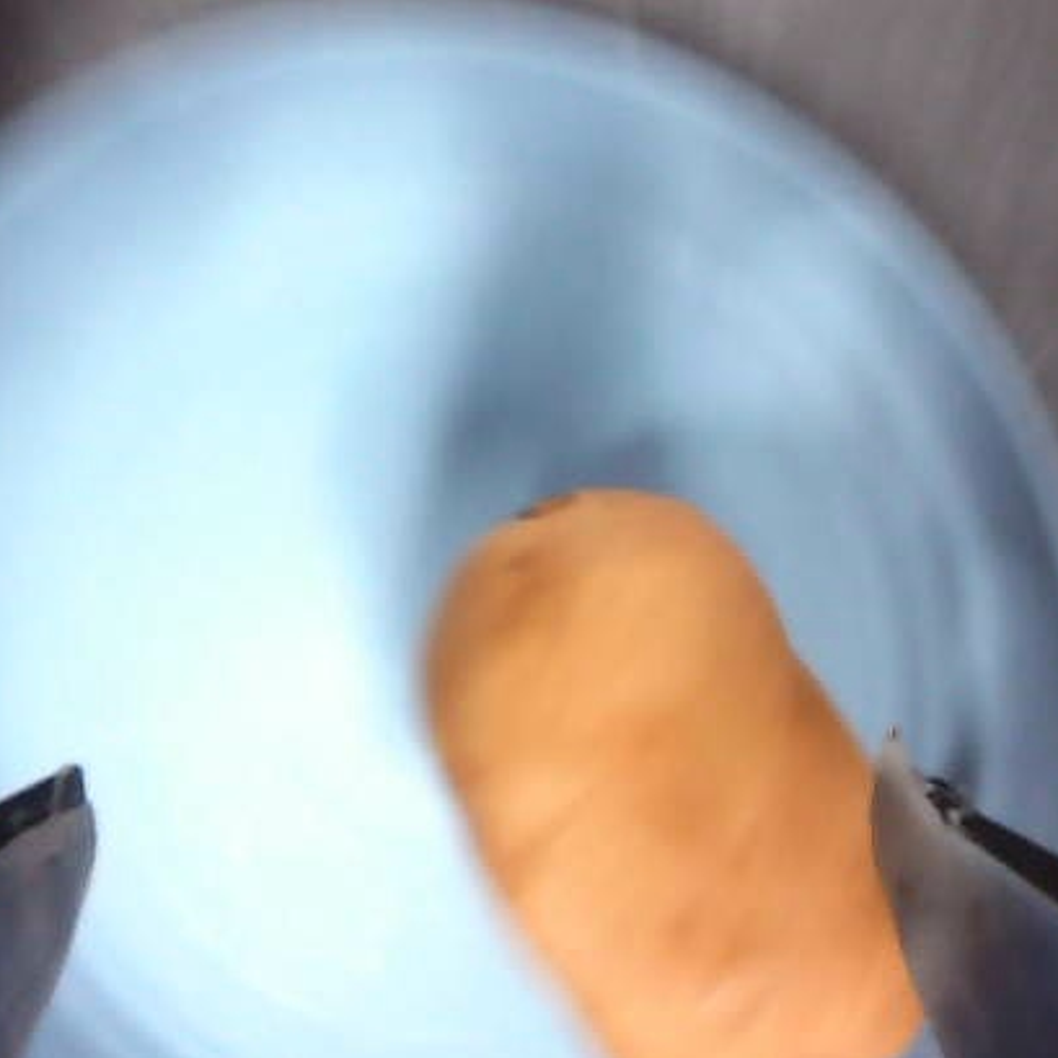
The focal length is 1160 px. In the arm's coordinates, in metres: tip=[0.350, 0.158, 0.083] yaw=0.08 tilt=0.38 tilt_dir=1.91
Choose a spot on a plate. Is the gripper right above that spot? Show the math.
Plate: at (345, 278)
Going straight down, the gripper lands at: (501, 769)
Gap right in the picture: about -0.030 m
Gap up in the picture: about 0.074 m
Picture right, in the arm's axes = (cos(yaw), sin(yaw)) = (cos(0.08), sin(0.08)) = (0.997, 0.080)
Picture up, in the arm's axes = (-sin(yaw), cos(yaw)) = (-0.080, 0.997)
Move = gap right * picture right + gap up * picture up = -0.030 * (0.997, 0.080) + 0.074 * (-0.080, 0.997) = (-0.036, 0.071) m
New position = tip + move = (0.350, 0.158) + (-0.036, 0.071) = (0.314, 0.229) m
Distance to move = sqrt((-0.036)^2 + 0.071^2) = 0.080 m
Lined up (within 0.02 m)? 0.080 >= 0.02, so no
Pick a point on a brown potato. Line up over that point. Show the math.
Brown potato: at (660, 777)
Going straight down, the gripper lands at: (501, 769)
Gap right in the picture: about 0.020 m
Gap up in the picture: about -0.001 m
Picture right, in the arm's axes = (cos(yaw), sin(yaw)) = (cos(0.08), sin(0.08)) = (0.997, 0.080)
Picture up, in the arm's axes = (-sin(yaw), cos(yaw)) = (-0.080, 0.997)
Move = gap right * picture right + gap up * picture up = 0.020 * (0.997, 0.080) + (-0.001) * (-0.080, 0.997) = (0.020, 0.001) m
New position = tip + move = (0.350, 0.158) + (0.020, 0.001) = (0.370, 0.159) m
Distance to move = sqrt(0.020^2 + 0.001^2) = 0.02002 m
Lined up before moving (within 0.02 m)? 0.02002 >= 0.02, so no
